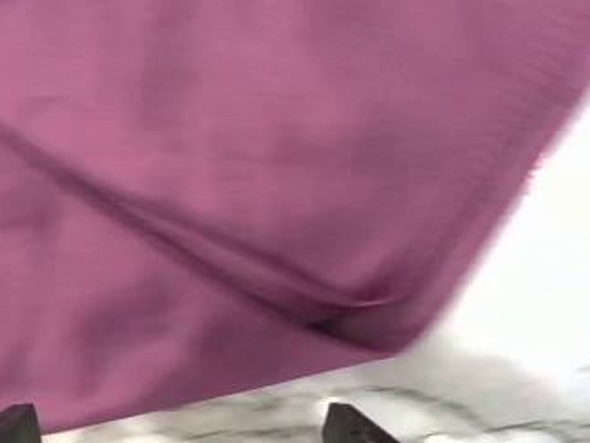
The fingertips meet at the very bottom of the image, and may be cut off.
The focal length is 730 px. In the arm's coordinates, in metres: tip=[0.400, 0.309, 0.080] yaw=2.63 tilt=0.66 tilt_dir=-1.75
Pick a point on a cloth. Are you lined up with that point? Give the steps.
Cloth: pixel (89, 152)
Going straight down, the gripper lands at: (237, 345)
Error right in the image ≈ -0.043 m
Error up in the image ≈ 0.053 m
Image right, in the arm's axes = (cos(yaw), sin(yaw)) = (cos(2.63), sin(2.63)) = (-0.872, 0.490)
Image up, in the arm's axes = (-sin(yaw), cos(yaw)) = (-0.490, -0.872)
Move = error right × image right + error up × image up = -0.043 × (-0.872, 0.490) + 0.053 × (-0.490, -0.872) = (0.012, -0.067) m
Target = tip + move = (0.400, 0.309) + (0.012, -0.067) = (0.412, 0.242) m
Length of the move = √(0.012² + (-0.067)²) = 0.068 m
Lined up (within 0.02 m)? 0.068 ≥ 0.02, so no
